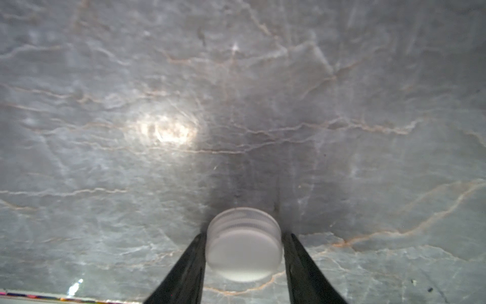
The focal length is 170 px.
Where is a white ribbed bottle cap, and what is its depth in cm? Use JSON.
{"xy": [243, 243], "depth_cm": 8.1}
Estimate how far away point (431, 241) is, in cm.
9.5
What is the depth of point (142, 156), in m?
0.074
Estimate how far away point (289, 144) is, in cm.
7.1
